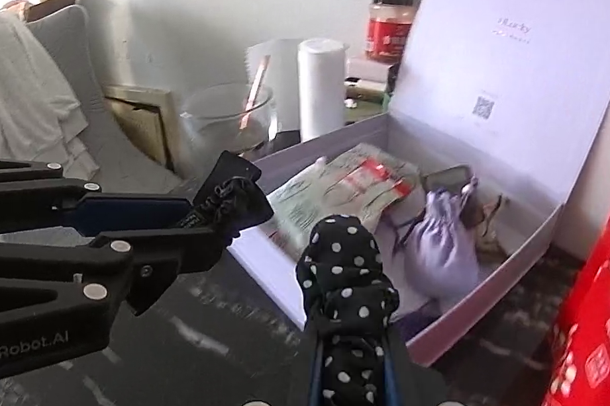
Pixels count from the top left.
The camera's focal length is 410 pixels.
Q: Suppose the arm on whichever side of the frame is closer handles the box at [526, 21]. Is that the right-side arm?
A: yes
Q: If this photo were rotated a quarter turn anticlockwise, which part would the lilac drawstring pouch at [442, 269] end up in, top or bottom?
A: top
